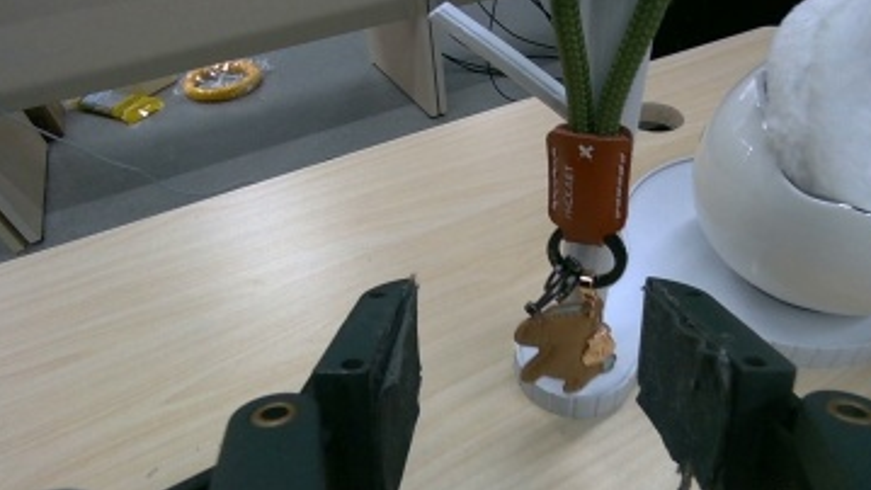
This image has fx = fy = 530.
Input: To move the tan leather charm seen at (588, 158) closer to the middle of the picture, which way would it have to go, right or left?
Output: left
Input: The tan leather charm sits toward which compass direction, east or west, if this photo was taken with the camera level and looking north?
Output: east
